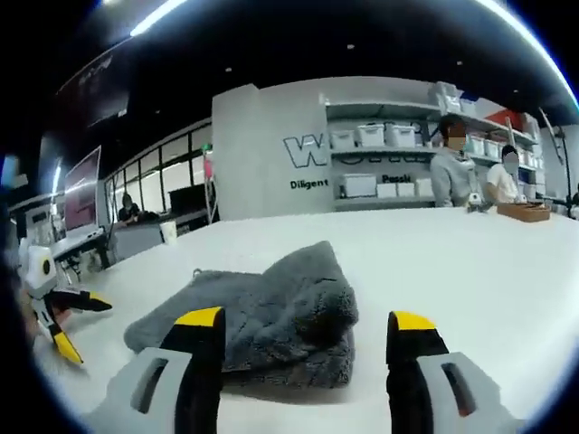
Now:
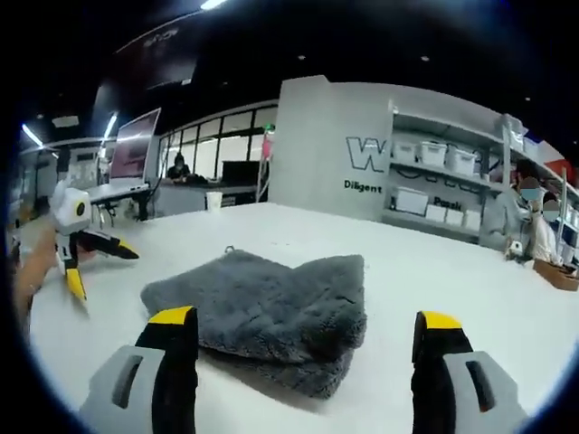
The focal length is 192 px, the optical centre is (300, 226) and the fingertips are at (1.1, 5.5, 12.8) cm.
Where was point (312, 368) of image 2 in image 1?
[319, 357]
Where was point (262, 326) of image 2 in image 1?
[253, 333]
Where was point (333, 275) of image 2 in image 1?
[305, 263]
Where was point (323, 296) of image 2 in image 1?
[303, 285]
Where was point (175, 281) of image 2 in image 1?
[154, 316]
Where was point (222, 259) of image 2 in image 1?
[192, 284]
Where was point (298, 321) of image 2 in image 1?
[287, 315]
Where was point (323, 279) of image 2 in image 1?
[297, 271]
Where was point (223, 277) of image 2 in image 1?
[198, 299]
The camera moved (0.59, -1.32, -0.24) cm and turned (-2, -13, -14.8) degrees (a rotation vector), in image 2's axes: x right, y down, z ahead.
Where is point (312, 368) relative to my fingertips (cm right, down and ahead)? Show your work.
Match in image 1: (319, 357)
Lens distortion: too large to triangulate
Depth ≈ 11.4 cm
Right of the camera ≈ 0.9 cm
Down from the camera ≈ 10.6 cm
From the fingertips = (right, down, depth) - fingertips = (0.9, 10.6, 11.4) - (1.1, 5.5, 12.8) = (-0.2, 5.1, -1.4) cm
Is that point where the fingertips would close? no
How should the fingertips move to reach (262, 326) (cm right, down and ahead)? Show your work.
Match in image 1: (253, 333)
Lens distortion: too large to triangulate
Depth ≈ 13.5 cm
Right of the camera ≈ -3.0 cm
Down from the camera ≈ 8.0 cm
From the fingertips = (right, down, depth) - fingertips = (-3.0, 8.0, 13.5) - (1.1, 5.5, 12.8) = (-4.1, 2.5, 0.7) cm
Is that point where the fingertips would close? no
